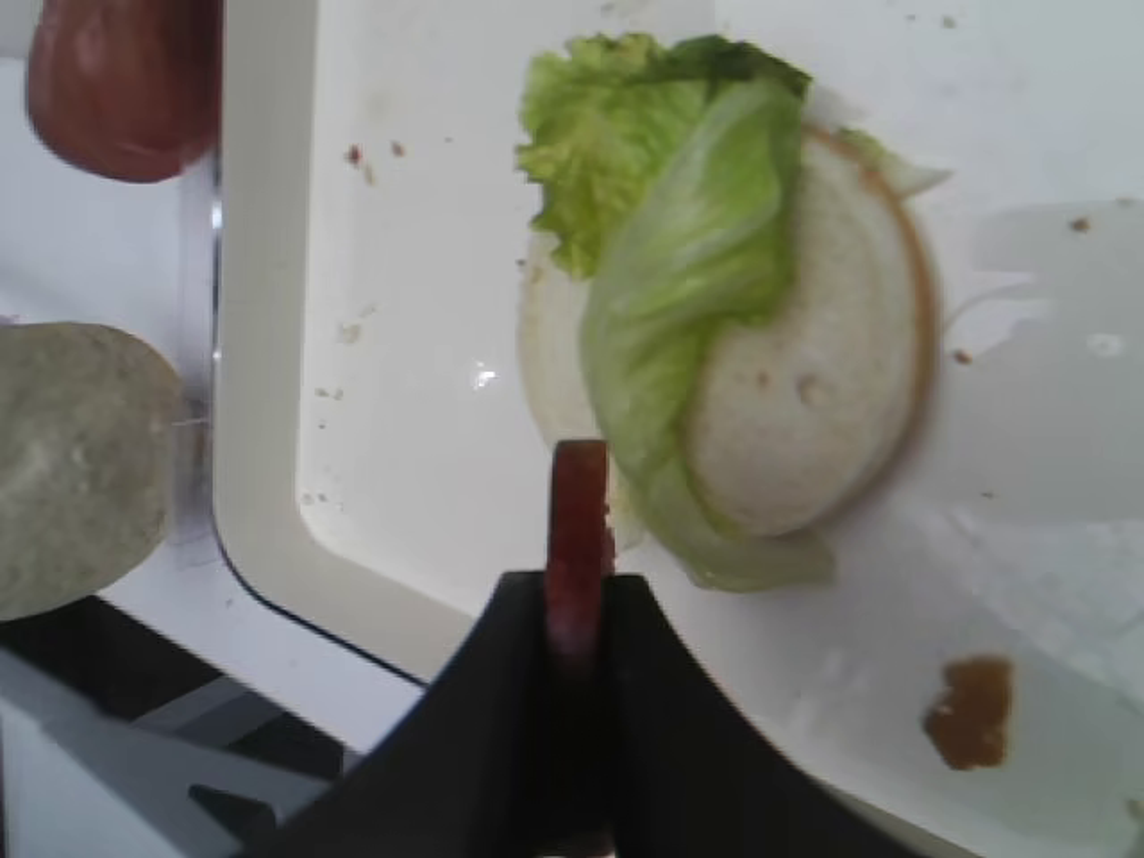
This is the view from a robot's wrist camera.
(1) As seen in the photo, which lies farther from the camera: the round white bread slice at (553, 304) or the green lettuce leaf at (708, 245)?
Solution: The round white bread slice, it's more distant.
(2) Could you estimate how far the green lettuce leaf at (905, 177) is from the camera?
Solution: Maybe 6.8 inches.
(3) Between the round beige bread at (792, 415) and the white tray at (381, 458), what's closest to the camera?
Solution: It looks like the round beige bread is nearer.
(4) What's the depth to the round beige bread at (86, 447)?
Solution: I'd estimate 10.4 inches.
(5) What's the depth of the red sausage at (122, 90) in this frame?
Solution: It's 8.6 inches away.
